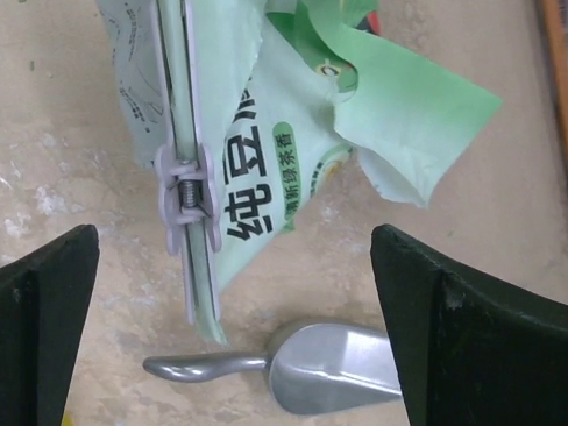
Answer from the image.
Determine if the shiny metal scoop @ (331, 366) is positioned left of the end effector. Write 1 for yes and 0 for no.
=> 0
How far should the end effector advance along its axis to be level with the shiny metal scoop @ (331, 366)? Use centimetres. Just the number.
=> 4.7
